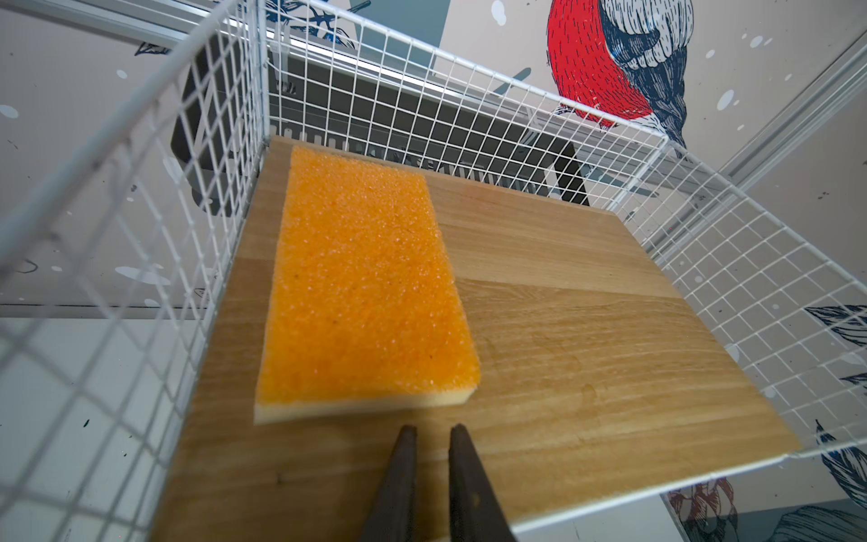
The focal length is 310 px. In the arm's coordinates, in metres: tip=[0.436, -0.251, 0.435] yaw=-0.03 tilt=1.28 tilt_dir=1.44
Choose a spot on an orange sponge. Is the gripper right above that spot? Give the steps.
Orange sponge: at (368, 341)
Going straight down, the gripper lands at: (420, 450)
Gap right in the image ≈ -0.024 m
Gap up in the image ≈ 0.022 m
Image right, in the arm's axes = (cos(yaw), sin(yaw)) = (cos(-0.03), sin(-0.03)) = (1.000, -0.030)
Image up, in the arm's axes = (-sin(yaw), cos(yaw)) = (0.030, 1.000)
Move = gap right * image right + gap up * image up = -0.024 * (1.000, -0.030) + 0.022 * (0.030, 1.000) = (-0.023, 0.023) m
Target = tip + move = (0.436, -0.251) + (-0.023, 0.023) = (0.413, -0.228) m
Distance to move = sqrt((-0.023)^2 + 0.023^2) = 0.033 m
Lined up (within 0.02 m)? 0.033 >= 0.02, so no
